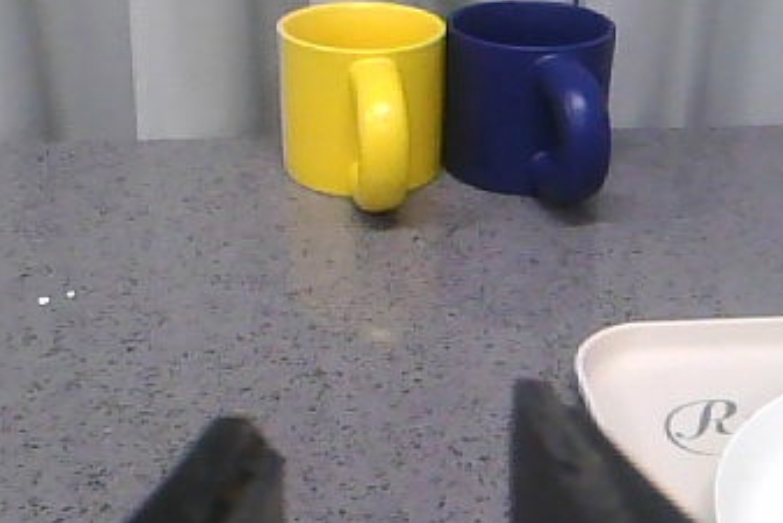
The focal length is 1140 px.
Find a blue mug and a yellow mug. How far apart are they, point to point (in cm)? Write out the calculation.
Blue mug: at (526, 126), depth ~ 58.3 cm
Yellow mug: at (361, 61), depth ~ 56.4 cm
Offset in the image plane ~ 8.9 cm
Depth offset = 58.3 - 56.4 = 1.9 cm
Total distance = sqrt(offset in the image plane**2 + depth offset**2) = sqrt(8.9**2 + 1.9**2) = 9.1 cm
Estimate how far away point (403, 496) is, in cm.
38.7
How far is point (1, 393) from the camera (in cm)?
44.1
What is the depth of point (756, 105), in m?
0.69
